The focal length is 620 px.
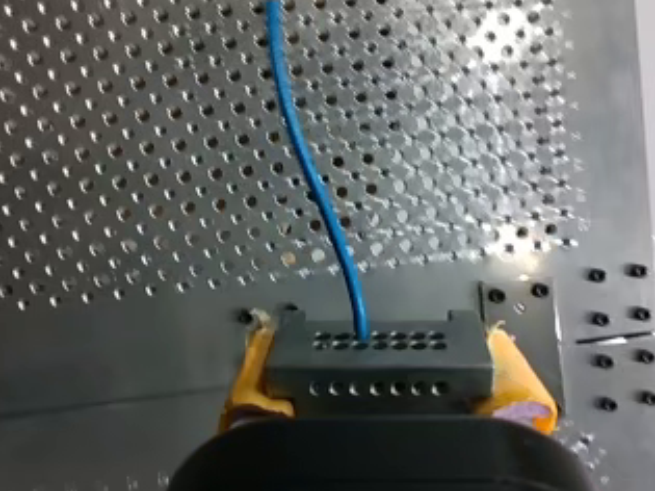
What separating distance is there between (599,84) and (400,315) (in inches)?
8.14

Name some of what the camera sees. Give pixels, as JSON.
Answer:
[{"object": "blue cable", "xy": [315, 173]}, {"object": "connector", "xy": [377, 352]}]

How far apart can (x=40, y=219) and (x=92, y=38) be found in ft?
0.388

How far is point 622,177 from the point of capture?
421 millimetres

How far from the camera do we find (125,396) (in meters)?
0.418

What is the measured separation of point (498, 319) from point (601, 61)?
0.188 meters

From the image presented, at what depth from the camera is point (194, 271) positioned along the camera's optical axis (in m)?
0.419

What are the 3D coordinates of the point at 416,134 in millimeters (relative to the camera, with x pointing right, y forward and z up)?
(60, 416, 74)

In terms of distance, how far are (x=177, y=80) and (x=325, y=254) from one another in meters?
0.146

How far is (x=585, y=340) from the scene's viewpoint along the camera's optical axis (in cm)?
42.4

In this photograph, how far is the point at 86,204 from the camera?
1.354 ft

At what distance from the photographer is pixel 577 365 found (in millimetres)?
425

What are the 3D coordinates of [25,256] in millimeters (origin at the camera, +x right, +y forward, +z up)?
(-191, 414, -8)

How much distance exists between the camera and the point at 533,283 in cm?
41.9

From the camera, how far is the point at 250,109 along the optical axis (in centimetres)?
41.3
